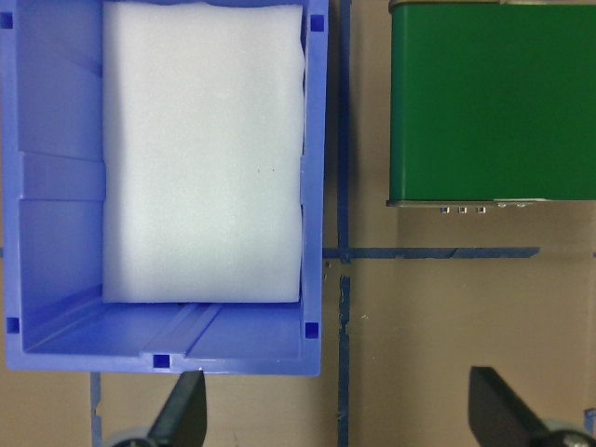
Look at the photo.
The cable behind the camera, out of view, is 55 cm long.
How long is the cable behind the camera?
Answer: The cable behind the camera is 55 cm long.
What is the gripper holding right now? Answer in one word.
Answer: Nothing
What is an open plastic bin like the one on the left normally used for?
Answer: It is normally used for storing or carrying things.
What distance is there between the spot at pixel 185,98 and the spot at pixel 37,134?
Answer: 4.7 in
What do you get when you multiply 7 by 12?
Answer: Multiplying 7 by 12 gives 84.
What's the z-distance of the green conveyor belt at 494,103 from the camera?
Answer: 12.7 in
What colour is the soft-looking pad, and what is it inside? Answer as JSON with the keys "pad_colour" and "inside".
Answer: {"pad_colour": "white", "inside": "blue bin"}
